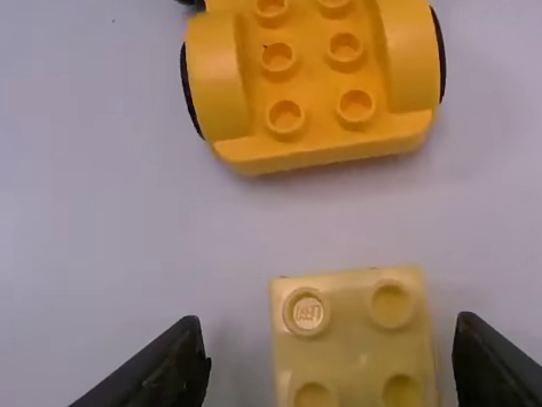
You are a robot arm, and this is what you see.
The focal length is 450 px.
Q1. From the camera, how far is the pale block? Round it. Reply in plain English.
A1. From the lens, the pale block is about 9 centimetres away.

